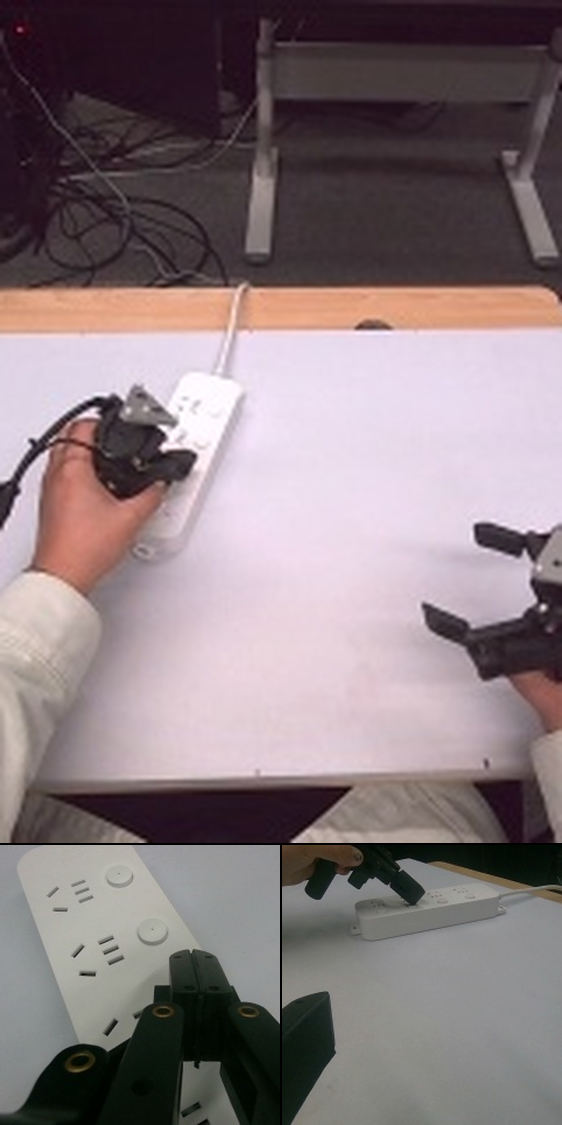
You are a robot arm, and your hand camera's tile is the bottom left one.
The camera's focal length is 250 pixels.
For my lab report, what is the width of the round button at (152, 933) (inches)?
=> 0.6 inches
